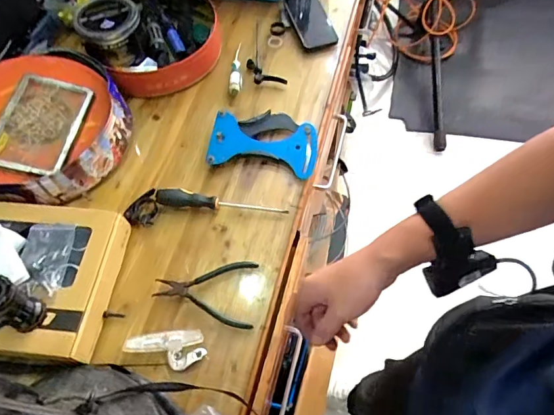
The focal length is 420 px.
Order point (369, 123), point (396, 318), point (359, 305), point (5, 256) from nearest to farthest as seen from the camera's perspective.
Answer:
1. point (359, 305)
2. point (5, 256)
3. point (396, 318)
4. point (369, 123)

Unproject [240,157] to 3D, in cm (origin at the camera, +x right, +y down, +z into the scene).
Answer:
(-6.6, -9.0, 75.9)

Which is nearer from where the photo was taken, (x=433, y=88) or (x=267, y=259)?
(x=267, y=259)

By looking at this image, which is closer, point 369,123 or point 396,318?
point 396,318

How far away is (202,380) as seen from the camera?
1.923ft

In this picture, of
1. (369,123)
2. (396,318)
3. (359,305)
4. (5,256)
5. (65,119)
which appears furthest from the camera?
(369,123)

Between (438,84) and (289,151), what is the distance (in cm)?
165.8

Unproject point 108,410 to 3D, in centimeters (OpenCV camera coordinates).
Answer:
(-21.5, 25.9, 54.1)

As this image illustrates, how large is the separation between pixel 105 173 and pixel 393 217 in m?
1.300

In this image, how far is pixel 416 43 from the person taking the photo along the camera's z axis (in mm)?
2065

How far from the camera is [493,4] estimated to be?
2.255 meters

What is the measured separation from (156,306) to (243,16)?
25.27 inches

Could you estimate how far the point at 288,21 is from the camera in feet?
3.101

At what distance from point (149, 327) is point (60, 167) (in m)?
0.305

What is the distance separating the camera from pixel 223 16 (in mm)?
892

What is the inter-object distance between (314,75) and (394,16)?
4.541 ft

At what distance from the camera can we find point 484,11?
2.221 m

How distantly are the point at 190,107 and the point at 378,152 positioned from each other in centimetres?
108.8

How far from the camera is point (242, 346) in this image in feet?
2.018

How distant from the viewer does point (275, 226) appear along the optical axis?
27.89 inches

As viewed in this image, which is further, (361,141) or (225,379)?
(361,141)

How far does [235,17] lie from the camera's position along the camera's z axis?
906 millimetres

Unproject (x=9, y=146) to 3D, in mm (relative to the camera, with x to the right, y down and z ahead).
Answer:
(-448, -102, 712)
